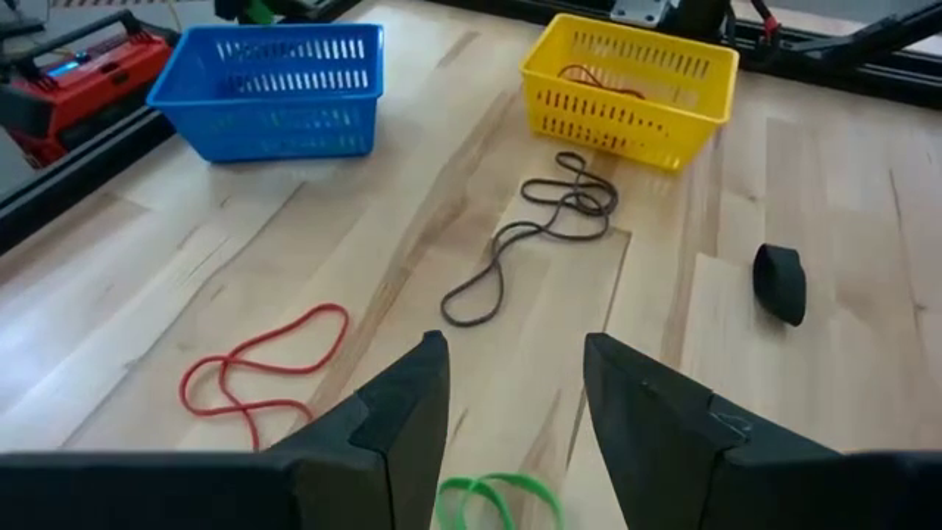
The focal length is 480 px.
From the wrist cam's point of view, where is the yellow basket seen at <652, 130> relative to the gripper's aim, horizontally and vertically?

right 11.7 cm, up 3.3 cm

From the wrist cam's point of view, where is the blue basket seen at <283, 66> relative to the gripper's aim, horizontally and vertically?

left 17.3 cm, up 7.9 cm

